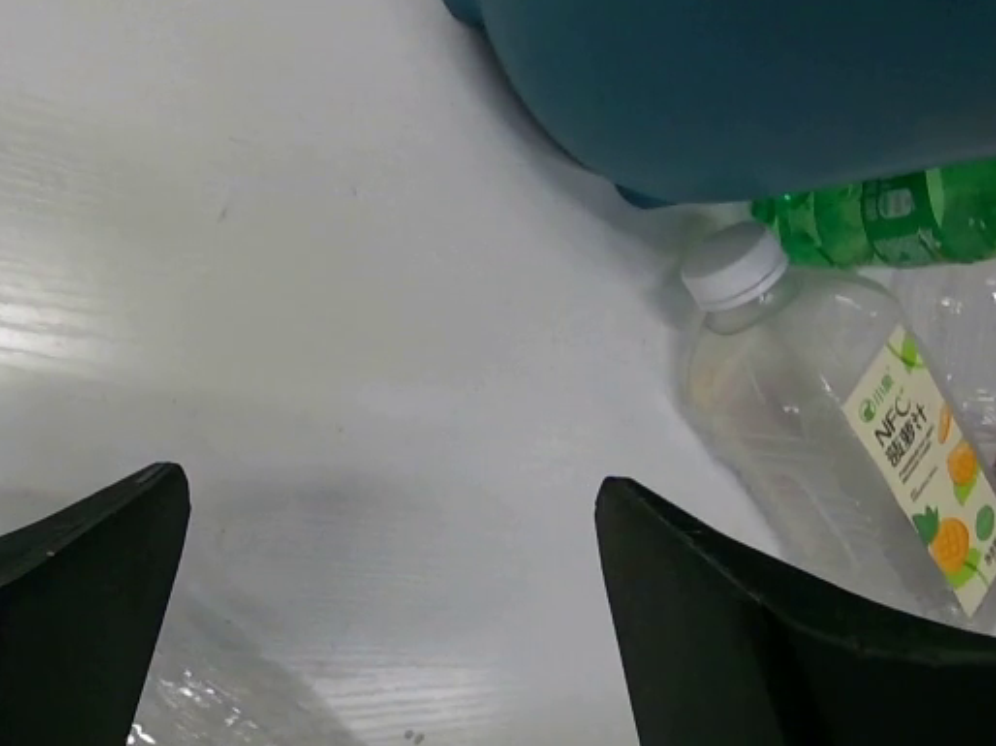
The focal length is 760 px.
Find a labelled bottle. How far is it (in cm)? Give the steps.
Pixel: (812, 388)
Edges: (752, 491), (942, 376)
Size in the image = √((942 − 752)² + (491 − 376)²) = 222 px
Actual size ≈ 9.7 cm
Distance from the camera = focal length × actual size ÷ size in the image = 760 × 9.7 ÷ 222 = 33.2 cm
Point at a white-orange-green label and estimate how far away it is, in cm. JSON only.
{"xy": [903, 421], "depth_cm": 31.7}
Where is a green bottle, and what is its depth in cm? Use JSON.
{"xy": [971, 210], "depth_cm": 30.7}
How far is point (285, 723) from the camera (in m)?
0.275
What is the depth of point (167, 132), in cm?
25.3
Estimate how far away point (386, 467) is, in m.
0.293
